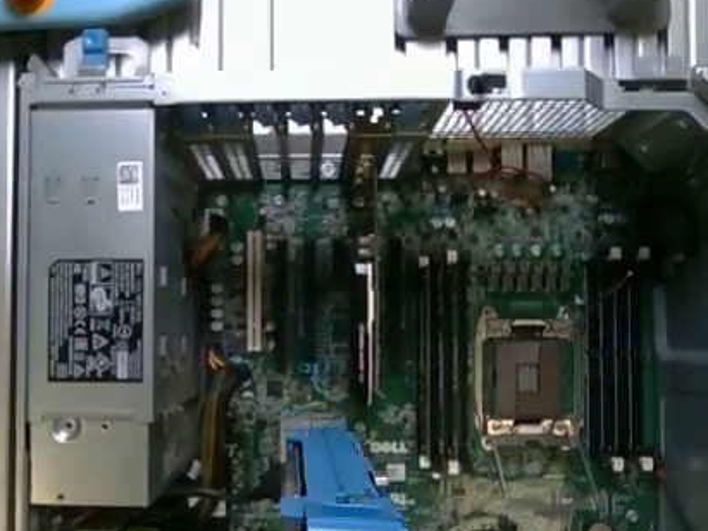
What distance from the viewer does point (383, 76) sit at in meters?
0.361

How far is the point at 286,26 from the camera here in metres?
0.537

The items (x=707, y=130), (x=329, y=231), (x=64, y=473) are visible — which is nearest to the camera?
(x=64, y=473)

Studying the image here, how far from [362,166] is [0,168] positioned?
11.35 inches

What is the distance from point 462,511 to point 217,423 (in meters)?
0.201

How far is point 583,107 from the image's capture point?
16.32 inches

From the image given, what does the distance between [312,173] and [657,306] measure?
268 mm

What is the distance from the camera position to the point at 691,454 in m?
0.461

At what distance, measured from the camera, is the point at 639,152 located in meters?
0.463

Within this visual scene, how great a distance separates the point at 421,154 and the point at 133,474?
304mm

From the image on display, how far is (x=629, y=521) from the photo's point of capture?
498 millimetres

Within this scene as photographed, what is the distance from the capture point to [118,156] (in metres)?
0.351

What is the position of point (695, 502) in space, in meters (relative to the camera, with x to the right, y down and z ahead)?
(0.222, 0.155, 0.454)

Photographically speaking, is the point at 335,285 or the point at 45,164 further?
the point at 335,285

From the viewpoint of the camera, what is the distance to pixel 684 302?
484mm

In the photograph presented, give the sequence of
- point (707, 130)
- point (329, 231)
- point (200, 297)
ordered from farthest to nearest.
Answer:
point (329, 231) > point (200, 297) > point (707, 130)

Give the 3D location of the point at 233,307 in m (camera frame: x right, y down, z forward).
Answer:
(-0.089, 0.031, 0.492)

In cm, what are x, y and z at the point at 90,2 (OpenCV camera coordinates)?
(-19.0, -19.0, 48.8)

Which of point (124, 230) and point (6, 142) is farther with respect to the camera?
point (6, 142)

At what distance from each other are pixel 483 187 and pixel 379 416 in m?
0.184

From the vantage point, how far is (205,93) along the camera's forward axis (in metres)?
0.354

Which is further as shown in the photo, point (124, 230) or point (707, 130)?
point (707, 130)

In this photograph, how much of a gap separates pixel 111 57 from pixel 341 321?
236 millimetres
